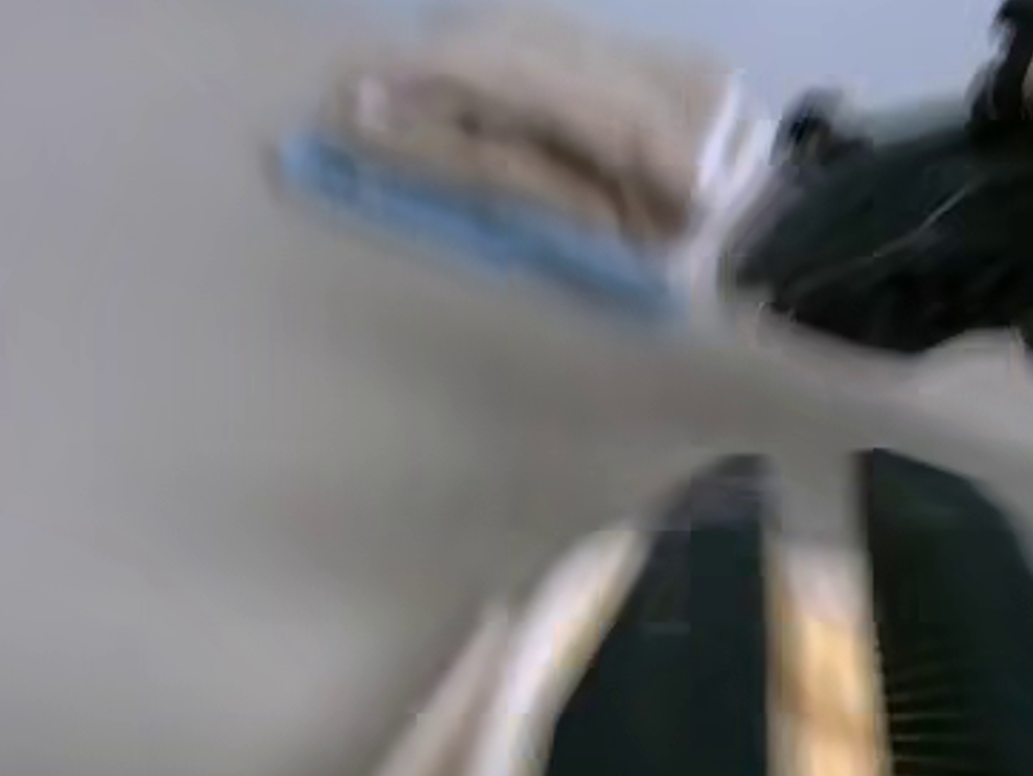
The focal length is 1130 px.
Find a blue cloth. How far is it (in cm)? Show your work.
Location: (509, 238)
Opposite edges: (279, 162), (674, 295)
Apparent size = sqrt((674 - 279)**2 + (295 - 162)**2) = 417 px
Real size ~ 15.3 cm
Distance from the camera = focal length * real size / apparent size = 1130 * 15.3 / 417 = 41.5 cm
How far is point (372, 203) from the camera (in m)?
0.412
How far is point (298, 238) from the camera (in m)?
0.390
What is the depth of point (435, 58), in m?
0.392
